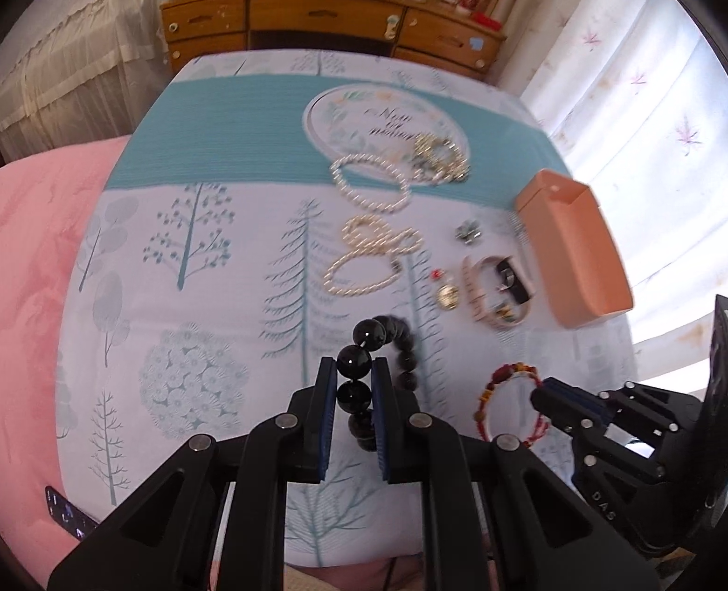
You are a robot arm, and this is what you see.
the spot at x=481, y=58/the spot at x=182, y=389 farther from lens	The spot at x=481, y=58.
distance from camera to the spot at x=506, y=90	63.1cm.
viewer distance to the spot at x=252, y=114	26.9cm.
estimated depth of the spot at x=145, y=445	14.2cm.
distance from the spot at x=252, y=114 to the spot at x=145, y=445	34.9cm.
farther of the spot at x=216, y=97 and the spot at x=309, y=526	The spot at x=216, y=97.
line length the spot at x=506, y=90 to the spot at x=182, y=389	101.2cm.
